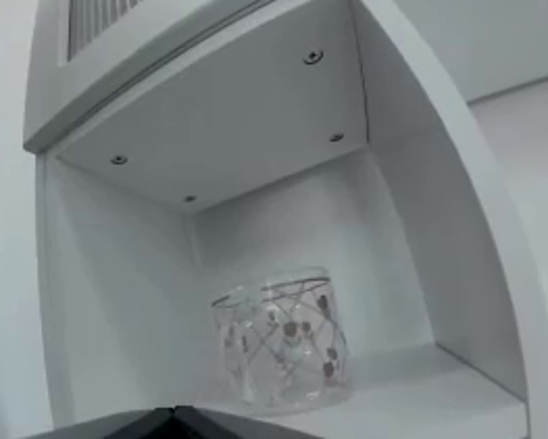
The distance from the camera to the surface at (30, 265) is 567 millimeters.
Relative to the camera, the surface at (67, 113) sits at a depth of 217 millimeters.
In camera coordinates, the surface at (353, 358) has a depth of 349 millimeters.
